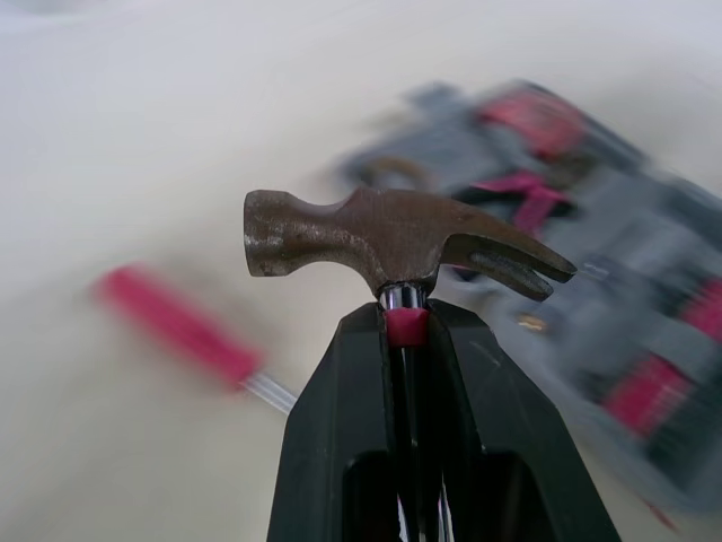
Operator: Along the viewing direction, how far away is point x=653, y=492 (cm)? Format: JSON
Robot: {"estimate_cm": 18.4}
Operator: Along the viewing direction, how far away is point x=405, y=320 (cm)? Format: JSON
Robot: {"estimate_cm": 9.2}
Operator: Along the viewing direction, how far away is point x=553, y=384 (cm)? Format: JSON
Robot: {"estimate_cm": 19.8}
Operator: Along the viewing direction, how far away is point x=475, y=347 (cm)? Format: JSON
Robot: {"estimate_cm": 7.3}
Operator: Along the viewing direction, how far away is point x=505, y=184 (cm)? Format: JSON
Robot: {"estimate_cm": 27.1}
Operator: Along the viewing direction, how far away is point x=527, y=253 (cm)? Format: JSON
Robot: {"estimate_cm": 11.0}
